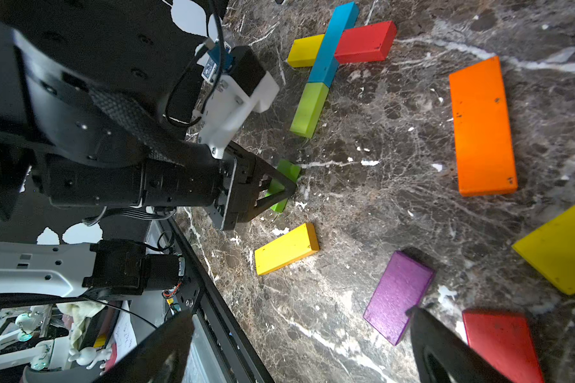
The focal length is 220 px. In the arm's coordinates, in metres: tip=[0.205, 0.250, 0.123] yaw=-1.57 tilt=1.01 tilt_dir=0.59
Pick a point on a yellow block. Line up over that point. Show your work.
Yellow block: at (305, 50)
Where the gripper would land: (383, 301)
Gap right in the image ~ -0.068 m
Gap up in the image ~ 0.286 m
Image right, in the arm's axes = (cos(yaw), sin(yaw)) = (cos(-1.57), sin(-1.57)) = (0.001, -1.000)
Image up, in the arm's axes = (-sin(yaw), cos(yaw)) = (1.000, 0.001)
Move = gap right * image right + gap up * image up = -0.068 * (0.001, -1.000) + 0.286 * (1.000, 0.001) = (0.286, 0.068) m
Goal = tip + move = (0.205, 0.250) + (0.286, 0.068) = (0.491, 0.318) m
Length of the move = sqrt(0.286**2 + 0.068**2) = 0.294 m
Lined up before the move (within 0.02 m)? 0.294 >= 0.02, so no
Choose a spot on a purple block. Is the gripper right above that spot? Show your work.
Purple block: at (399, 295)
Where the gripper would land: (383, 301)
Gap right in the image ~ 0.011 m
Gap up in the image ~ 0.005 m
Image right, in the arm's axes = (cos(yaw), sin(yaw)) = (cos(-1.57), sin(-1.57)) = (0.001, -1.000)
Image up, in the arm's axes = (-sin(yaw), cos(yaw)) = (1.000, 0.001)
Move = gap right * image right + gap up * image up = 0.011 * (0.001, -1.000) + 0.005 * (1.000, 0.001) = (0.005, -0.011) m
Goal = tip + move = (0.205, 0.250) + (0.005, -0.011) = (0.210, 0.239) m
Length of the move = sqrt(0.005**2 + (-0.011)**2) = 0.012 m
Lined up (within 0.02 m)? 0.012 < 0.02, so yes
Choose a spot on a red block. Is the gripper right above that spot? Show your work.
Red block: at (365, 41)
Where the gripper would land: (383, 301)
Gap right in the image ~ 0.011 m, ignoring height (the point only appears left of the landing spot because of the viewpoint)
Gap up in the image ~ 0.235 m
Image right, in the arm's axes = (cos(yaw), sin(yaw)) = (cos(-1.57), sin(-1.57)) = (0.001, -1.000)
Image up, in the arm's axes = (-sin(yaw), cos(yaw)) = (1.000, 0.001)
Move = gap right * image right + gap up * image up = 0.011 * (0.001, -1.000) + 0.235 * (1.000, 0.001) = (0.235, -0.011) m
Goal = tip + move = (0.205, 0.250) + (0.235, -0.011) = (0.440, 0.239) m
Length of the move = sqrt(0.235**2 + (-0.011)**2) = 0.235 m
Lined up (within 0.02 m)? 0.235 >= 0.02, so no
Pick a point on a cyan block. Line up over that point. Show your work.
Cyan block: at (332, 42)
Where the gripper would land: (383, 301)
Gap right in the image ~ -0.027 m
Gap up in the image ~ 0.265 m
Image right, in the arm's axes = (cos(yaw), sin(yaw)) = (cos(-1.57), sin(-1.57)) = (0.001, -1.000)
Image up, in the arm's axes = (-sin(yaw), cos(yaw)) = (1.000, 0.001)
Move = gap right * image right + gap up * image up = -0.027 * (0.001, -1.000) + 0.265 * (1.000, 0.001) = (0.265, 0.027) m
Goal = tip + move = (0.205, 0.250) + (0.265, 0.027) = (0.470, 0.277) m
Length of the move = sqrt(0.265**2 + 0.027**2) = 0.266 m
Lined up before the move (within 0.02 m)? 0.266 >= 0.02, so no
